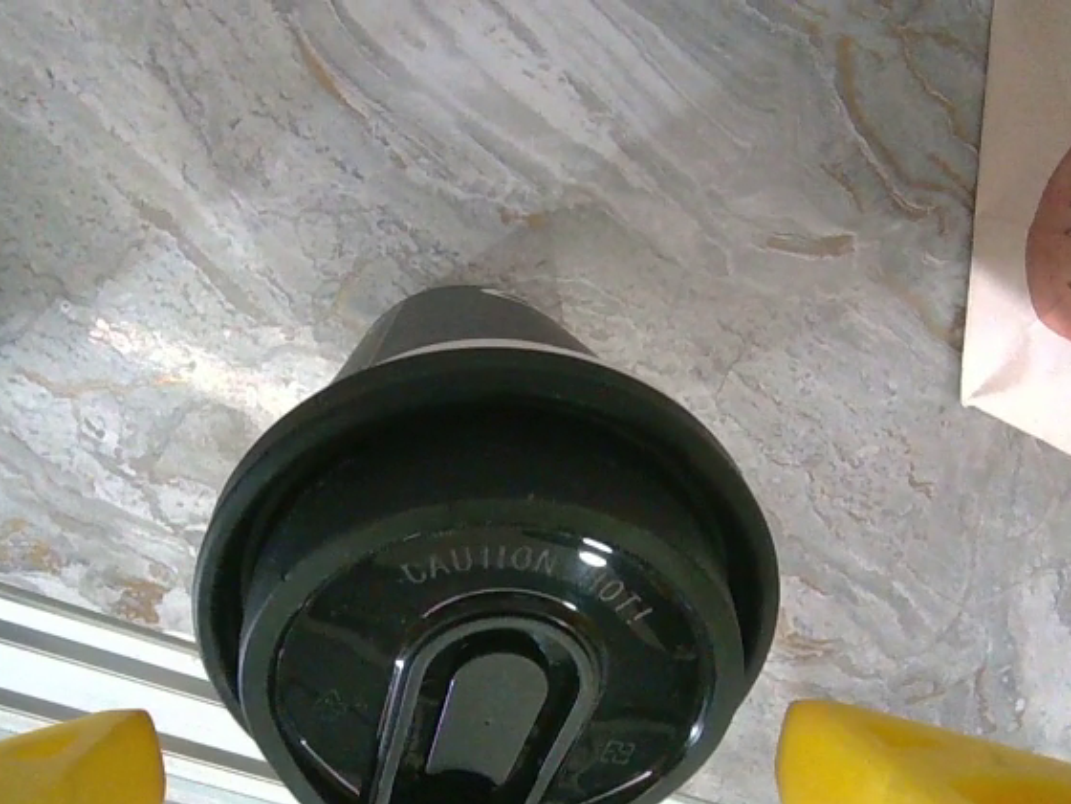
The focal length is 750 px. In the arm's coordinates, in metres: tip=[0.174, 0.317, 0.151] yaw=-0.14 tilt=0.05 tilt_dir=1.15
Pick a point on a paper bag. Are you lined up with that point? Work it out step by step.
Paper bag: pixel (1020, 305)
Where the gripper would land: (470, 699)
Error right in the picture ≈ 0.141 m
Error up in the picture ≈ 0.031 m
Picture right, in the arm's axes = (cos(yaw), sin(yaw)) = (cos(-0.14), sin(-0.14)) = (0.990, -0.140)
Picture up, in the arm's axes = (-sin(yaw), cos(yaw)) = (0.140, 0.990)
Move = error right × picture right + error up × picture up = 0.141 × (0.990, -0.140) + 0.031 × (0.140, 0.990) = (0.144, 0.011) m
Goal = tip + move = (0.174, 0.317) + (0.144, 0.011) = (0.318, 0.328) m
Length of the move = √(0.144² + 0.011²) = 0.144 m
Lined up (within 0.02 m)? 0.144 ≥ 0.02, so no
